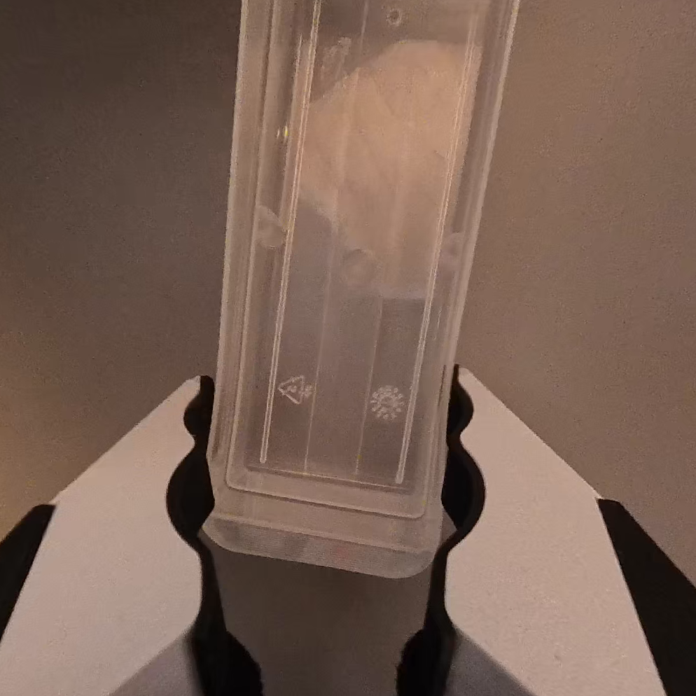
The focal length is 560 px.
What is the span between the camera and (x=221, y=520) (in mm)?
134

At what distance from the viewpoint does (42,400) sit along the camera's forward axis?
190 mm

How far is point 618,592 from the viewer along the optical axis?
0.238 feet

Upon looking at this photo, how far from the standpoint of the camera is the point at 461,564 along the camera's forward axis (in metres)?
0.08

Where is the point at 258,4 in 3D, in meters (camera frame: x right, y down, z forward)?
(-0.020, -0.074, 0.139)

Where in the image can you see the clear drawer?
[381,162]

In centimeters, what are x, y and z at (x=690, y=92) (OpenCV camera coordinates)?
(9.4, -6.7, 17.1)

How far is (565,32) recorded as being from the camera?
0.564 ft

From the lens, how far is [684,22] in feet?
0.56

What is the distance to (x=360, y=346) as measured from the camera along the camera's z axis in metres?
0.16

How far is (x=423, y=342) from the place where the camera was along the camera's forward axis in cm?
15.4
